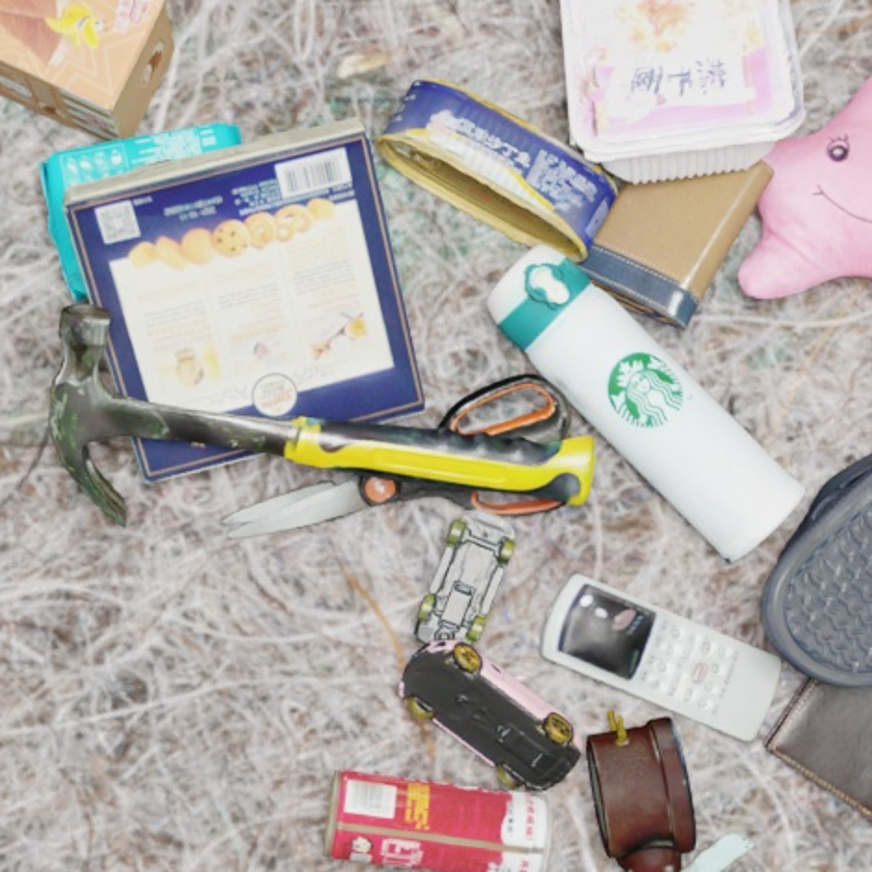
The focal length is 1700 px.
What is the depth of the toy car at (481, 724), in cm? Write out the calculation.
Edge pixels: (411, 656), (568, 775)
Actual size across the view ≈ 12.1 cm
Size in pixels = sqrt((568 - 411)^2 + (775 - 656)^2) = 197 px
Distance = focal length * actual size / size in pixels = 1700 * 12.1 / 197 = 104.4 cm
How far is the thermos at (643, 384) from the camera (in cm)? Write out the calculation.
Edge pixels: (509, 268), (772, 533)
Actual size across the view ≈ 23.0 cm
Size in pixels = sqrt((772 - 509)^2 + (533 - 268)^2) = 373 px
Distance = focal length * actual size / size in pixels = 1700 * 23.0 / 373 = 104.8 cm
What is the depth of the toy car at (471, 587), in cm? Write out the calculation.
Edge pixels: (490, 515), (443, 641)
Actual size across the view ≈ 8.4 cm
Size in pixels = sqrt((490 - 443)^2 + (641 - 515)^2) = 134 px
Distance = focal length * actual size / size in pixels = 1700 * 8.4 / 134 = 106.6 cm
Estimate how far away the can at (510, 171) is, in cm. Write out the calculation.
Edge pixels: (395, 110), (598, 227)
Actual size across the view ≈ 14.5 cm
Size in pixels = sqrt((598 - 395)^2 + (227 - 110)^2) = 234 px
Distance = focal length * actual size / size in pixels = 1700 * 14.5 / 234 = 105.3 cm
